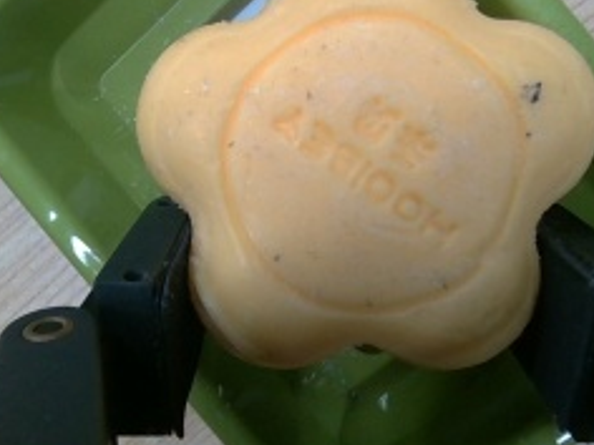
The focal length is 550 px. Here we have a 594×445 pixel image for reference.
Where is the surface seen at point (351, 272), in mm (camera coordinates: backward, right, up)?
(-62, 6, -6)

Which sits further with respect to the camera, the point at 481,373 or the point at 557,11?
the point at 481,373

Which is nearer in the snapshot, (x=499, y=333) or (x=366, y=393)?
(x=499, y=333)

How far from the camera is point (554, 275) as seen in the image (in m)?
0.075

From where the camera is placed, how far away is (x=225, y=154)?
0.200ft

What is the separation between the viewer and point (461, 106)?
0.059 m

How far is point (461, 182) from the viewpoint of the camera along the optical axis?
0.060 metres

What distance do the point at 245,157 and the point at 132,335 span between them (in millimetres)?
27

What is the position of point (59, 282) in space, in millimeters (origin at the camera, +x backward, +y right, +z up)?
(-141, -61, -16)

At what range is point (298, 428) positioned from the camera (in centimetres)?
10.9

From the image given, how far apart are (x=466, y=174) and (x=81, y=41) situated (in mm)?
85

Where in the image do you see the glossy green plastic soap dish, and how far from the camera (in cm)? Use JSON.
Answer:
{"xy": [13, 43], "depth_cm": 9.9}

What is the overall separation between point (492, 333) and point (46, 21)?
0.094 m

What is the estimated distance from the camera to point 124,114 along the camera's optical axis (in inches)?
4.57

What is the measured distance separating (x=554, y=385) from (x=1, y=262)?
0.132 m

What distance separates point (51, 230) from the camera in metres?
0.094

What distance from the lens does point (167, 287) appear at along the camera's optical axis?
6.7 centimetres

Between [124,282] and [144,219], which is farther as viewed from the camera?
[144,219]
